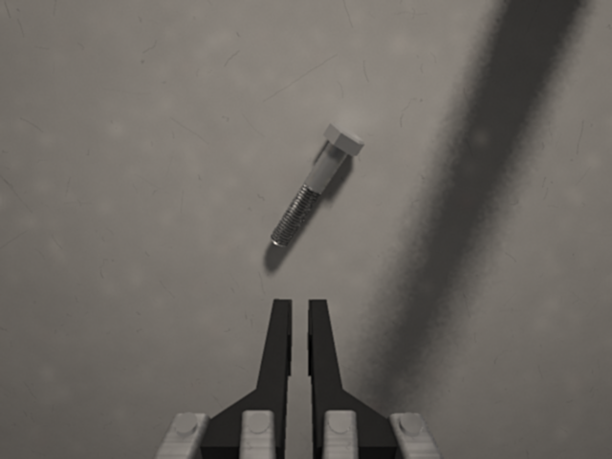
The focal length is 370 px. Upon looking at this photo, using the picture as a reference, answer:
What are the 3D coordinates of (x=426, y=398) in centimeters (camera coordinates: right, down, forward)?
(13.1, 18.4, 40.3)

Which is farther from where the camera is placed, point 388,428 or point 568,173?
point 568,173

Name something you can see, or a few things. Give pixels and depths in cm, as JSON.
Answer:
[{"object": "bolt", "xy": [316, 181], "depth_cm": 26.3}]

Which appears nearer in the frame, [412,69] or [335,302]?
[412,69]

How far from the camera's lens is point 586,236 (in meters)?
0.32

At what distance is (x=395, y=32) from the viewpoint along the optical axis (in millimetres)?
239

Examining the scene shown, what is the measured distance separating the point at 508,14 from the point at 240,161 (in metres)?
0.20

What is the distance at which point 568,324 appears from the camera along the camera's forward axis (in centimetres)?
36.1

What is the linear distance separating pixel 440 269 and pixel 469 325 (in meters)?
0.08

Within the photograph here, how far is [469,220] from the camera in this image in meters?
0.30

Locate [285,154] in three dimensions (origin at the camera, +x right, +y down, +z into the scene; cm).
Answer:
(-1.5, -5.5, 27.3)

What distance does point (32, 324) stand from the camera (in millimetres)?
338

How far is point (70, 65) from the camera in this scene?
241 mm

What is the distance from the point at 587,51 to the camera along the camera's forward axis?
248mm

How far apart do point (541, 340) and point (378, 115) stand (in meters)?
0.29

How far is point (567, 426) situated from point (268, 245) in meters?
0.42

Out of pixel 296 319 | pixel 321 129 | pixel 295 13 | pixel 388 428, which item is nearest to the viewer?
pixel 388 428

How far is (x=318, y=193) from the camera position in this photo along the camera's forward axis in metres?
0.27
